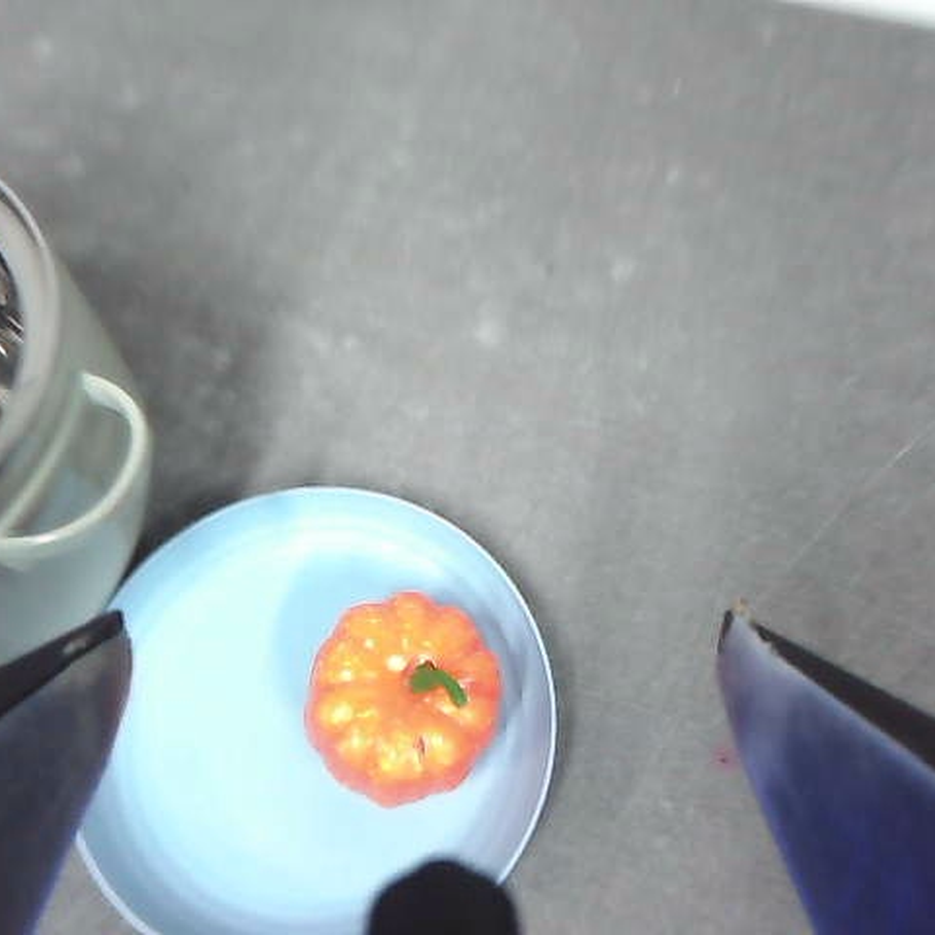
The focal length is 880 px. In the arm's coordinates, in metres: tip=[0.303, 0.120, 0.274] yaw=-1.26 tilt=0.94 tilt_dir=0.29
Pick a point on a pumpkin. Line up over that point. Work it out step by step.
Pumpkin: at (404, 694)
Where the gripper would land: (401, 878)
Error right in the picture ≈ -0.001 m
Error up in the picture ≈ 0.056 m
Picture right, in the arm's axes = (cos(yaw), sin(yaw)) = (cos(-1.26), sin(-1.26)) = (0.306, -0.952)
Picture up, in the arm's axes = (-sin(yaw), cos(yaw)) = (0.952, 0.306)
Move = error right × picture right + error up × picture up = -0.001 × (0.306, -0.952) + 0.056 × (0.952, 0.306) = (0.053, 0.018) m
Goal = tip + move = (0.303, 0.120) + (0.053, 0.018) = (0.356, 0.138) m
Length of the move = √(0.053² + 0.018²) = 0.056 m
Lined up before moving (within 0.02 m)? 0.056 ≥ 0.02, so no
